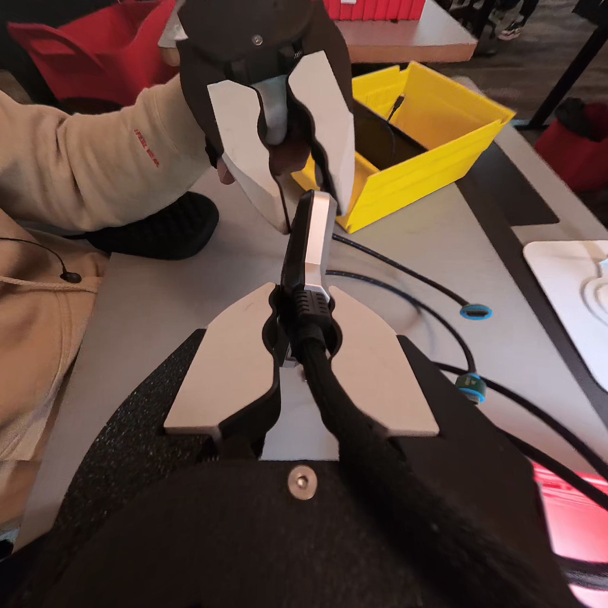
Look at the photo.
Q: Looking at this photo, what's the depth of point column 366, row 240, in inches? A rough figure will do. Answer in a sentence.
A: Point column 366, row 240 sits 15 in from the camera.
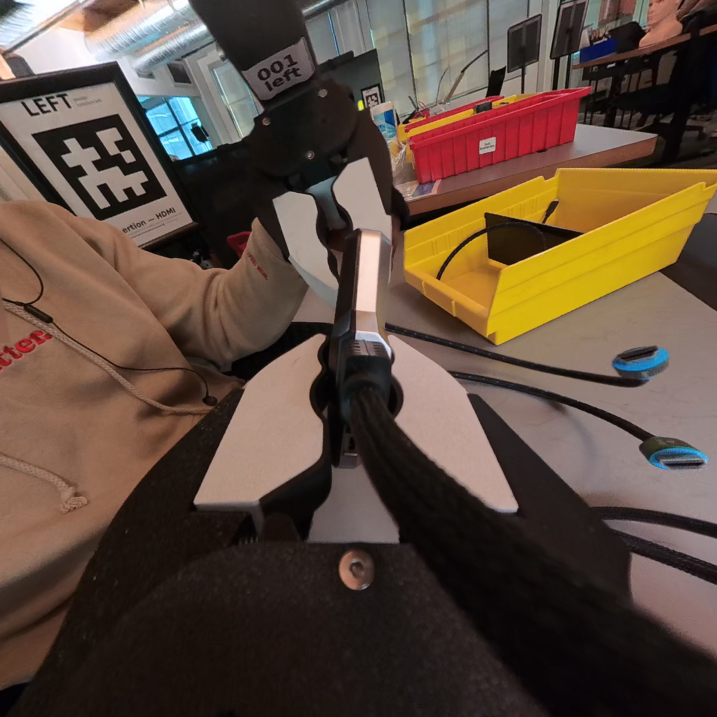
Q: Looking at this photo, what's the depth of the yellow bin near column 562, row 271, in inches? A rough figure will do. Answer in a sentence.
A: The yellow bin near column 562, row 271 sits 12 in from the camera.
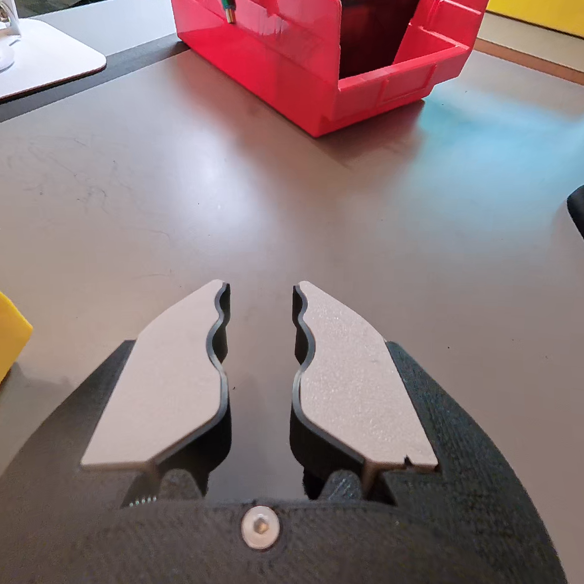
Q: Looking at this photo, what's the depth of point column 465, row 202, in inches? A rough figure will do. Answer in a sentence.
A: Point column 465, row 202 sits 12 in from the camera.
